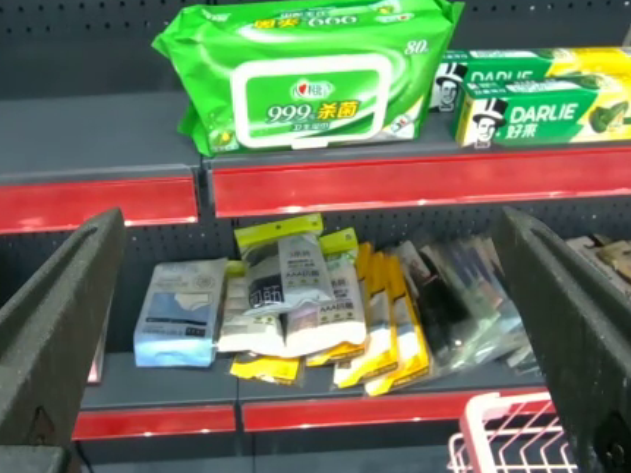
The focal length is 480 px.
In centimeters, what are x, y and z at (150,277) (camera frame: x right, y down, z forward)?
(-29.3, 7.3, 82.5)

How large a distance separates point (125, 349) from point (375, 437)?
0.562 metres

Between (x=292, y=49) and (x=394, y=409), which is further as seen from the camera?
(x=394, y=409)

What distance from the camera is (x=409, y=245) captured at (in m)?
0.888

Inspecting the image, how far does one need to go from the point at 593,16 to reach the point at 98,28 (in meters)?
0.624

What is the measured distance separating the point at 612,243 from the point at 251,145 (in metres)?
0.815

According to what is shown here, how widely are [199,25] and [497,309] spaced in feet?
2.270

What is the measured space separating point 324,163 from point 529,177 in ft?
0.603

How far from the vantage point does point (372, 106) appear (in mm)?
378

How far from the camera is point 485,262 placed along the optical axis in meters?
0.894

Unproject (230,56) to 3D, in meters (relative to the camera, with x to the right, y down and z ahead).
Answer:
(-0.060, -0.127, 0.333)

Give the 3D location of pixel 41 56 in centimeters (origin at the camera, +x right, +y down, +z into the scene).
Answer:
(-32.4, -21.4, 53.8)

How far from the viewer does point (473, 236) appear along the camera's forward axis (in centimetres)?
92.8

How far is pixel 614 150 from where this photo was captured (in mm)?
434

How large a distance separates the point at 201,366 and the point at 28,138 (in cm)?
43.7

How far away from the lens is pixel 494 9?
63.3 cm

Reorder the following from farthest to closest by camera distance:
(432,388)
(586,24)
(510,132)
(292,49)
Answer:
(432,388) → (586,24) → (510,132) → (292,49)

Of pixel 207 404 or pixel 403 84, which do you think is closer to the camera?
pixel 403 84

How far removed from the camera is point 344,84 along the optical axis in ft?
1.175

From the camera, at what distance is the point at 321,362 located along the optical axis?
75.2 cm

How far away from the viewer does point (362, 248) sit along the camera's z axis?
85.9 centimetres

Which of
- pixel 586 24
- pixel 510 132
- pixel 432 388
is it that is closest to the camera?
pixel 510 132

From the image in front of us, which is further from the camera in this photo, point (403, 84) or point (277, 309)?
point (277, 309)
